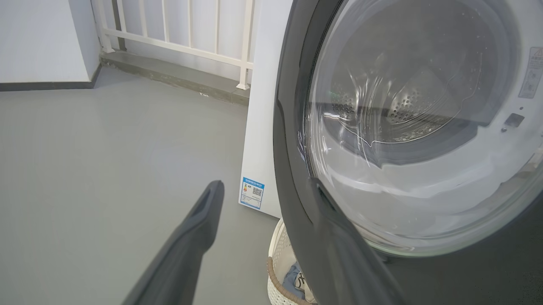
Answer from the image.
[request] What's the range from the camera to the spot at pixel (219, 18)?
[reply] 1060 millimeters
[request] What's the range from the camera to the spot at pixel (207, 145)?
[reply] 850 millimeters
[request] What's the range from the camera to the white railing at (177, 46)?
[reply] 1192 millimeters
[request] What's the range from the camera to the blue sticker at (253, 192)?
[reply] 578 millimeters
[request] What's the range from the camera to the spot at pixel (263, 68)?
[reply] 403 millimeters
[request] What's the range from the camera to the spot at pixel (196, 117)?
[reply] 1006 millimeters
